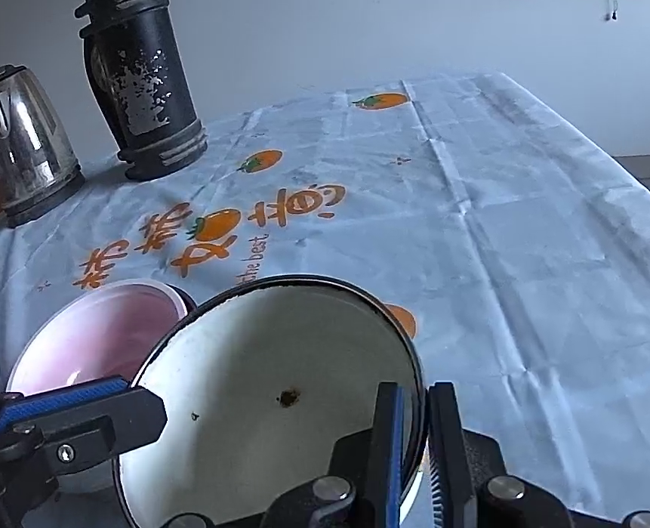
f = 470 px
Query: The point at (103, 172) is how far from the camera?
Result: ~72.3 centimeters
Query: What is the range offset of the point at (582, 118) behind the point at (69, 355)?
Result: ~147.7 centimeters
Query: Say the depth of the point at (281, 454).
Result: ~15.3 centimeters
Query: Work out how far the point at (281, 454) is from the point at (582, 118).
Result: ~205.1 centimeters
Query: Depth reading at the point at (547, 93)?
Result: ~168.5 centimeters
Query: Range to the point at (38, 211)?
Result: ~63.9 centimeters
